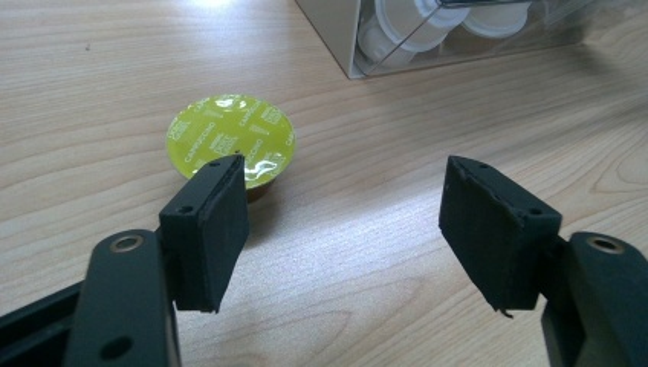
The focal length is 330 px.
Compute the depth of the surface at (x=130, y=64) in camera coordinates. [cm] Roughly 20.5 centimeters
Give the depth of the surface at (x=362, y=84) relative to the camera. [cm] Roughly 23.0 centimeters
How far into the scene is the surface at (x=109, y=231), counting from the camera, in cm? Roughly 14.7 centimeters
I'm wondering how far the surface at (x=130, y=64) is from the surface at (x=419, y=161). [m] Roughly 0.188 meters
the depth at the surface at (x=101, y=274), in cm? Roughly 6.1 centimeters
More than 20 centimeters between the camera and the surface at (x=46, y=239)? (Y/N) N
